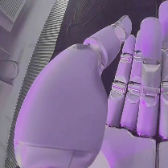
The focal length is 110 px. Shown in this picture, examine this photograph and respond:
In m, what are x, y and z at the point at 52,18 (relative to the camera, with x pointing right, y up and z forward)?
(-0.437, 0.690, 1.330)

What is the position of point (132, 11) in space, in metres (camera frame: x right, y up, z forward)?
(0.397, 0.478, 0.764)

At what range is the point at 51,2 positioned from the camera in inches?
59.75

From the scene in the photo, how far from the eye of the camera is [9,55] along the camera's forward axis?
5.098ft

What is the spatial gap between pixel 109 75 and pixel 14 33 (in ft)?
5.50

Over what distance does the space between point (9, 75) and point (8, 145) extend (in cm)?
79.0

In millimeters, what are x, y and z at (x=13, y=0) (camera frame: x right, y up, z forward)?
(-1214, 1038, 1396)

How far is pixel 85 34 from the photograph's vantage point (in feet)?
3.10

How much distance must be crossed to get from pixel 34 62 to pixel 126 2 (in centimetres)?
116.6

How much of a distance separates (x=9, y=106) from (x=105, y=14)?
5.103 ft

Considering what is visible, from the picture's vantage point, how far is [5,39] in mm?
1477

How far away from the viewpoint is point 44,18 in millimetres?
1467

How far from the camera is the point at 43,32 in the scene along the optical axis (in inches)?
52.93

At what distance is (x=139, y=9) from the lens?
734mm

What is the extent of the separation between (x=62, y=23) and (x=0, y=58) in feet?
3.87

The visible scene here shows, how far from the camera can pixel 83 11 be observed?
105.0cm

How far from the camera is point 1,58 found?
4.918ft

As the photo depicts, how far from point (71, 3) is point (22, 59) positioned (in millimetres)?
946
